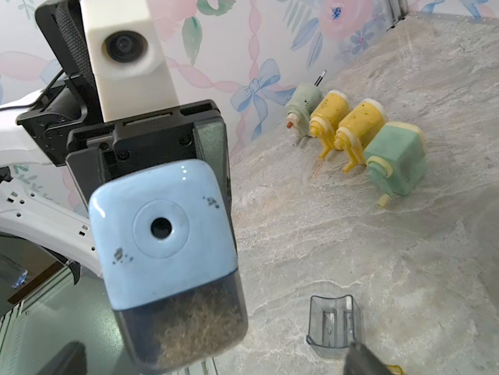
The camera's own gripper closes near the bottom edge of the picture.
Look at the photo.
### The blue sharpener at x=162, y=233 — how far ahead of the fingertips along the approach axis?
roughly 4.1 cm

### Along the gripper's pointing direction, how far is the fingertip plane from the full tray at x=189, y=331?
roughly 2.7 cm

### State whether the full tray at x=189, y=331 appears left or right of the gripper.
left

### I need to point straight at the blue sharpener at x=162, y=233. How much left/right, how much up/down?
2.4 cm to the left, 1.3 cm up

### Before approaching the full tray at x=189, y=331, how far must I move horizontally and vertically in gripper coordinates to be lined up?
1.3 cm to the left, 2.1 cm down

